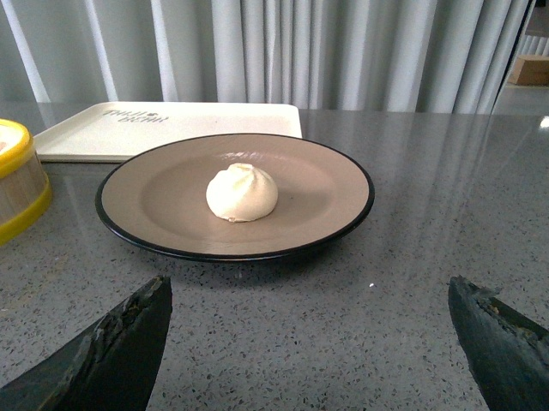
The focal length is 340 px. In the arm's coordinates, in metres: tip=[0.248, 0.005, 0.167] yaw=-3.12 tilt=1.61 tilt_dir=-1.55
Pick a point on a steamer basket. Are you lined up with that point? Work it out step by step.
Steamer basket: pixel (26, 190)
Spot straight below the gripper: below the picture
Gap right in the picture ≈ -0.238 m
Gap up in the picture ≈ 0.201 m
Picture right, in the arm's axes = (cos(yaw), sin(yaw)) = (cos(-3.12), sin(-3.12)) = (-1.000, -0.022)
Picture up, in the arm's axes = (-sin(yaw), cos(yaw)) = (0.022, -1.000)
Move = gap right × picture right + gap up × picture up = -0.238 × (-1.000, -0.022) + 0.201 × (0.022, -1.000) = (0.242, -0.196) m
Goal = tip + move = (0.248, 0.005) + (0.242, -0.196) = (0.490, -0.191) m
Distance to move = √(0.242² + (-0.196)²) = 0.311 m
Lined up (within 0.02 m)? 0.311 ≥ 0.02, so no
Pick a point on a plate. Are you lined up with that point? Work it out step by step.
Plate: pixel (151, 203)
Spot straight below the gripper: below the picture
Gap right in the picture ≈ -0.115 m
Gap up in the picture ≈ 0.178 m
Picture right, in the arm's axes = (cos(yaw), sin(yaw)) = (cos(-3.12), sin(-3.12)) = (-1.000, -0.022)
Picture up, in the arm's axes = (-sin(yaw), cos(yaw)) = (0.022, -1.000)
Move = gap right × picture right + gap up × picture up = -0.115 × (-1.000, -0.022) + 0.178 × (0.022, -1.000) = (0.119, -0.175) m
Goal = tip + move = (0.248, 0.005) + (0.119, -0.175) = (0.367, -0.170) m
Distance to move = √(0.119² + (-0.175)²) = 0.212 m
Lined up (within 0.02 m)? 0.212 ≥ 0.02, so no
